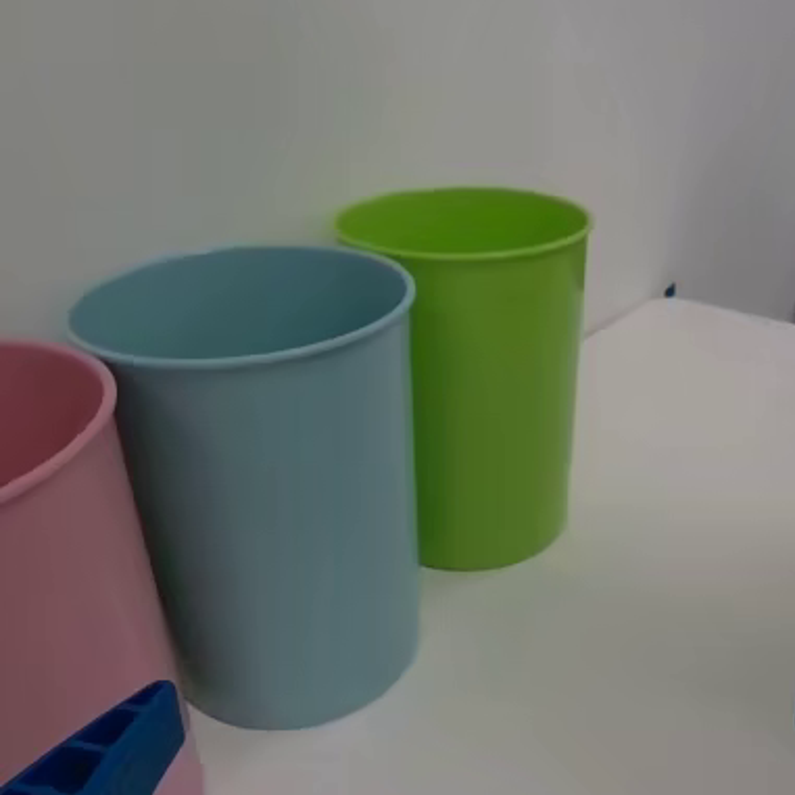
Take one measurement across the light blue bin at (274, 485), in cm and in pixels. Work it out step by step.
Physical size ~ 26.7 cm
Opposite edges: (241, 247), (248, 729)
Apparent size = sqrt((248 - 241)**2 + (729 - 247)**2) = 482 px
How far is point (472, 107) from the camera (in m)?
0.63
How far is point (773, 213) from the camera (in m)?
1.27
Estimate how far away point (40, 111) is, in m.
0.38
